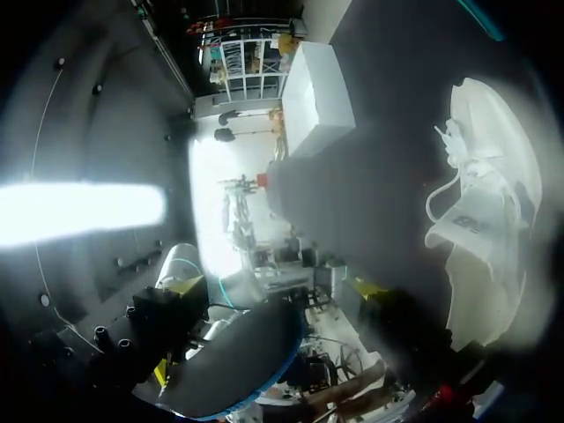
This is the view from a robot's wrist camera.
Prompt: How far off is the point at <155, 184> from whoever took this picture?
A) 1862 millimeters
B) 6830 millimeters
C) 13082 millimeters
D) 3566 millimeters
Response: D) 3566 millimeters

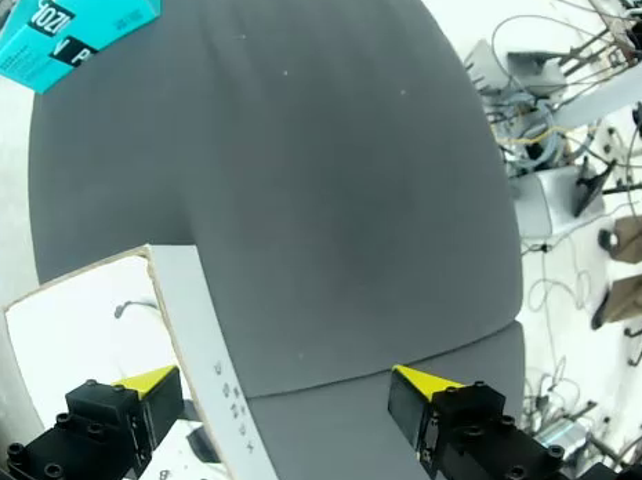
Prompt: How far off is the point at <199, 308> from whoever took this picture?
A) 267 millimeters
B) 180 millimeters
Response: A) 267 millimeters

